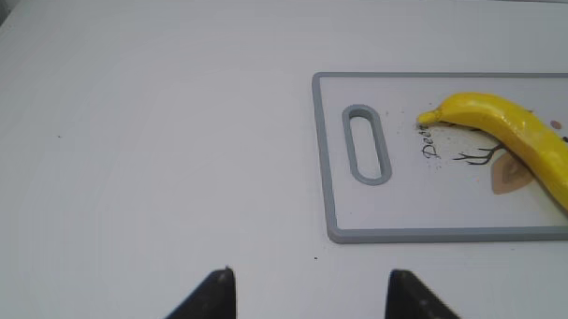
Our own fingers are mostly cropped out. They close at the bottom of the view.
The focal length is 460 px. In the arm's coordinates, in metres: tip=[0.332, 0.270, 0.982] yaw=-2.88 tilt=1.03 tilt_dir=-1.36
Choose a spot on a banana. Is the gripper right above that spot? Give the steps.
Banana: at (493, 114)
Spot straight below the gripper: below the image
Error right in the image ≈ 0.201 m
Error up in the image ≈ 0.290 m
Image right, in the arm's axes = (cos(yaw), sin(yaw)) = (cos(-2.88), sin(-2.88)) = (-0.966, -0.259)
Image up, in the arm's axes = (-sin(yaw), cos(yaw)) = (0.259, -0.966)
Move = error right · image right + error up · image up = 0.201 · (-0.966, -0.259) + 0.290 · (0.259, -0.966) = (-0.119, -0.332) m
Target = tip + move = (0.332, 0.270) + (-0.119, -0.332) = (0.213, -0.062) m
Length of the move = √((-0.119)² + (-0.332)²) = 0.353 m
Lined up (within 0.02 m)? 0.353 ≥ 0.02, so no
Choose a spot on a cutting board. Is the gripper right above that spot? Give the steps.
Cutting board: at (402, 181)
Spot straight below the gripper: below the image
Error right in the image ≈ 0.109 m
Error up in the image ≈ 0.222 m
Image right, in the arm's axes = (cos(yaw), sin(yaw)) = (cos(-2.88), sin(-2.88)) = (-0.966, -0.259)
Image up, in the arm's axes = (-sin(yaw), cos(yaw)) = (0.259, -0.966)
Move = error right · image right + error up · image up = 0.109 · (-0.966, -0.259) + 0.222 · (0.259, -0.966) = (-0.048, -0.243) m
Target = tip + move = (0.332, 0.270) + (-0.048, -0.243) = (0.284, 0.027) m
Length of the move = √((-0.048)² + (-0.243)²) = 0.248 m
Lined up (within 0.02 m)? 0.248 ≥ 0.02, so no
